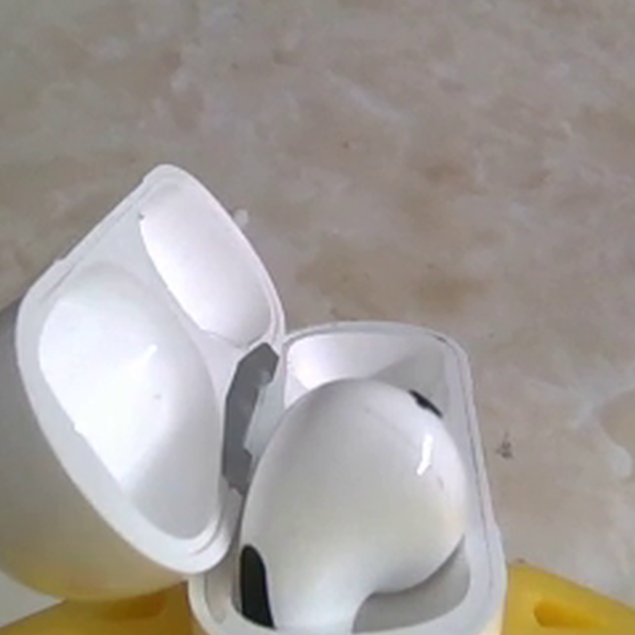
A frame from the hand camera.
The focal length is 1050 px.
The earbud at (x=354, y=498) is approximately 0.015 meters in width.
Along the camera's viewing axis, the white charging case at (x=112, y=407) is 0.070 meters out.
